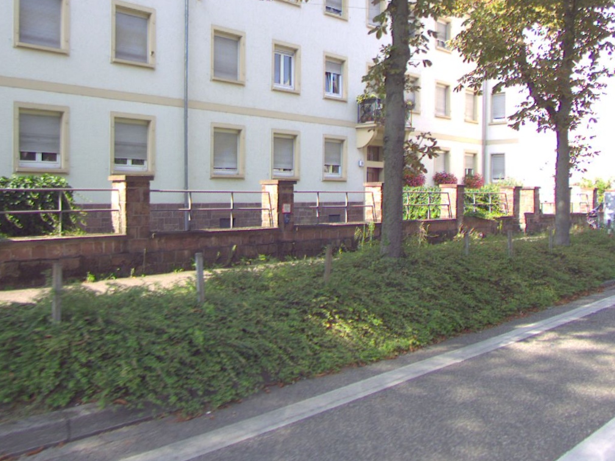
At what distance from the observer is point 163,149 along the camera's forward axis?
17.2m

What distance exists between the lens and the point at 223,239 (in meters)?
11.3

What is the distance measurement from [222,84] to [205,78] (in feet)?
2.32

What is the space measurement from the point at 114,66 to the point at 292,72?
7397mm

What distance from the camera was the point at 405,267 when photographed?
754 centimetres

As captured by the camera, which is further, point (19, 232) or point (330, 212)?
point (330, 212)

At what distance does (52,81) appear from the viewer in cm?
1451

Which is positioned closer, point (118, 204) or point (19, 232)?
point (19, 232)

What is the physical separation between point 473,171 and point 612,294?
22.0 meters

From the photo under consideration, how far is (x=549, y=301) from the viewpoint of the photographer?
9083 mm

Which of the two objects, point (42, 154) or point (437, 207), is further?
point (437, 207)

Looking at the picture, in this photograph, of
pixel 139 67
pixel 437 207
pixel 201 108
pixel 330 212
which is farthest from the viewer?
pixel 330 212

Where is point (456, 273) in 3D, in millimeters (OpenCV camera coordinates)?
(1871, 517, 8227)

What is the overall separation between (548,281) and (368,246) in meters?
3.21

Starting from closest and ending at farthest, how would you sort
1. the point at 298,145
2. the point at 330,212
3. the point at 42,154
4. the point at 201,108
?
the point at 42,154 → the point at 201,108 → the point at 298,145 → the point at 330,212

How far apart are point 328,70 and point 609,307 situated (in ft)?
61.4

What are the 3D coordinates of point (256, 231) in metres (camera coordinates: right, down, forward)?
(-1.02, 0.02, 11.93)

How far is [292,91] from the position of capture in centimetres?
2126

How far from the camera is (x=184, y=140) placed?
17.8m

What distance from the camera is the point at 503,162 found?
3232 cm

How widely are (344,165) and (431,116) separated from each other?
6.62 meters

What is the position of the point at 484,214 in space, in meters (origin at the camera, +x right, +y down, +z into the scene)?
(5.09, -0.47, 18.79)

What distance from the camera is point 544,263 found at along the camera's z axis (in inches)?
399
